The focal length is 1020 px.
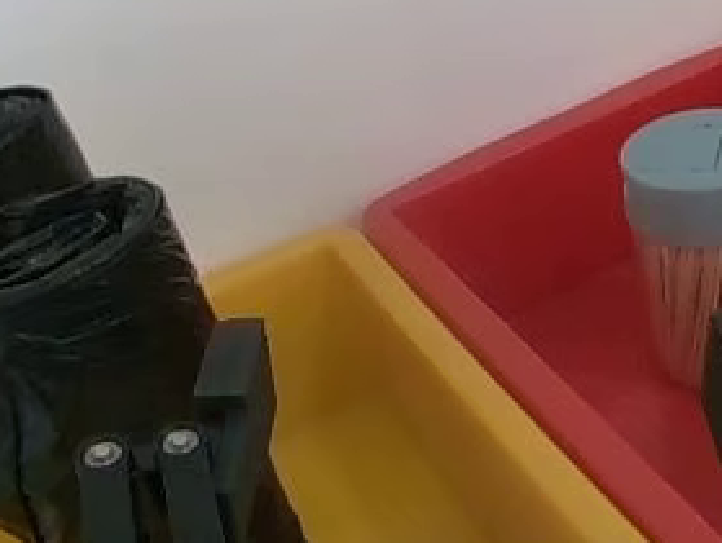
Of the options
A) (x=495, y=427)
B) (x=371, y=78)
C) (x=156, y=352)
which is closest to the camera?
(x=156, y=352)

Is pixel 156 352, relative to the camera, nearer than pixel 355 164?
Yes

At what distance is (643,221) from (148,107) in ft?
0.512

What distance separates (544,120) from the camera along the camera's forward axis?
378mm

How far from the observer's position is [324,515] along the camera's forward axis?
0.338 metres

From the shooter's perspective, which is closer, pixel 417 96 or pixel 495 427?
pixel 495 427

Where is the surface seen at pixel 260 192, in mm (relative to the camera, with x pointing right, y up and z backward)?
(-33, 26, -344)

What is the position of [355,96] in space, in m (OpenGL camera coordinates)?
(-0.001, 0.059, -0.346)

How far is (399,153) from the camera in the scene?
1.181ft

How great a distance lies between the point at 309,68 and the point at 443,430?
125 millimetres

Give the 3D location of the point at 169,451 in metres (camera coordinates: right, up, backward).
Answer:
(-0.026, -0.025, -0.146)

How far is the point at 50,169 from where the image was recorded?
242 millimetres

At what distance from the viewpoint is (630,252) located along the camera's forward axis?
40.3cm

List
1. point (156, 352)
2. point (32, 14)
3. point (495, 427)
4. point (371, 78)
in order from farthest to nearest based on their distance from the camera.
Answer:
point (371, 78)
point (32, 14)
point (495, 427)
point (156, 352)

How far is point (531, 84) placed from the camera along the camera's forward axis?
371 millimetres

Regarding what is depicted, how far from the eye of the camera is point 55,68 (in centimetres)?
30.9

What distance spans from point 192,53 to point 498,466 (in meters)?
0.158

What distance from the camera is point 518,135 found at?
371mm

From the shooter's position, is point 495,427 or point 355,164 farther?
point 355,164

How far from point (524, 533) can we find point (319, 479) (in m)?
0.106

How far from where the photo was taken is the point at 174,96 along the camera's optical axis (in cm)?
32.2

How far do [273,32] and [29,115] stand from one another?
106 mm

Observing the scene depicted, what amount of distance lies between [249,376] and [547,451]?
0.109 m
